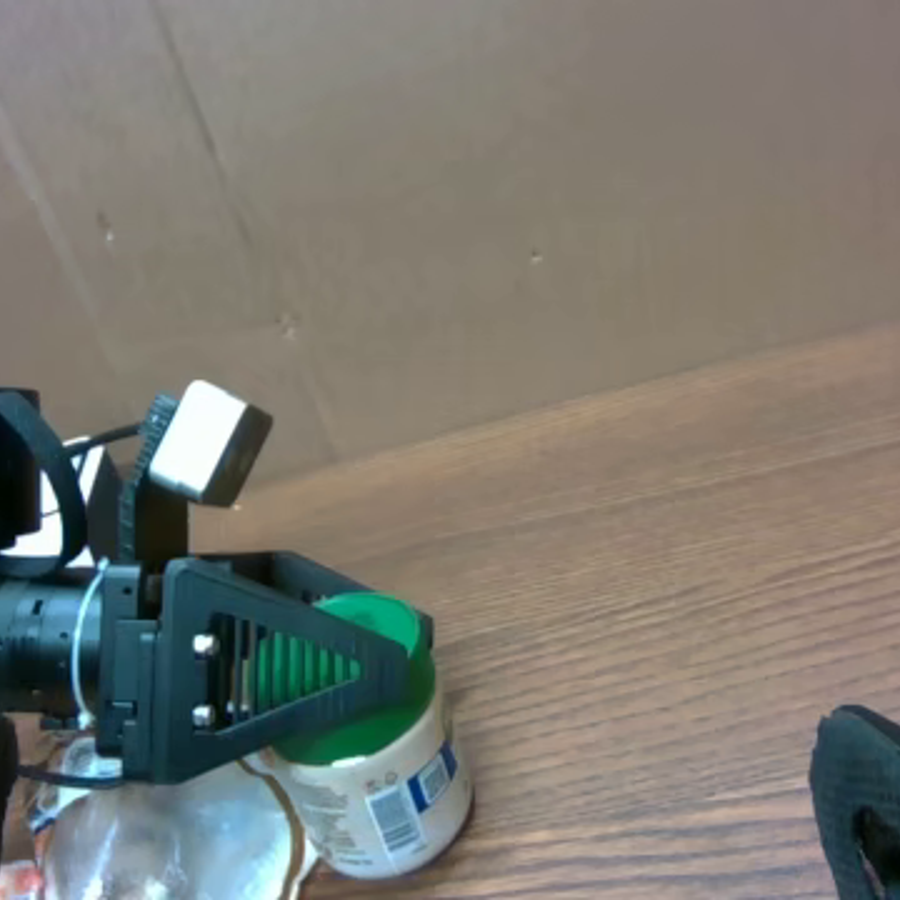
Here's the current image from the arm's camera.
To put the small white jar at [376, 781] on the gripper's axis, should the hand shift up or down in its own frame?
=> Move down.
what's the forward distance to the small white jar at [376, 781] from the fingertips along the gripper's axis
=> 0.131 m more.
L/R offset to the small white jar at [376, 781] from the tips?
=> Something like 0.018 m to the left.
